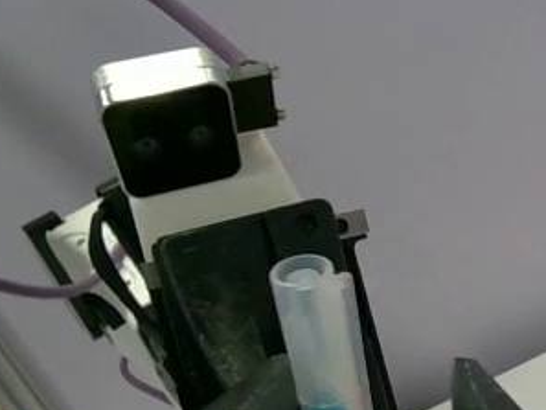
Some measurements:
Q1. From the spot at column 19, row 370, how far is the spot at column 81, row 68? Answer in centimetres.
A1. 33

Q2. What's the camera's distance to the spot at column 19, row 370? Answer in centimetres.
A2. 82

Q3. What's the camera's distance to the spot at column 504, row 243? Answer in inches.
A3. 32

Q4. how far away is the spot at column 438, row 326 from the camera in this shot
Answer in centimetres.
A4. 83

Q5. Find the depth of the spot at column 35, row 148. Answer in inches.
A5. 30

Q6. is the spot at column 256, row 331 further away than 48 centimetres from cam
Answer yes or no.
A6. No.

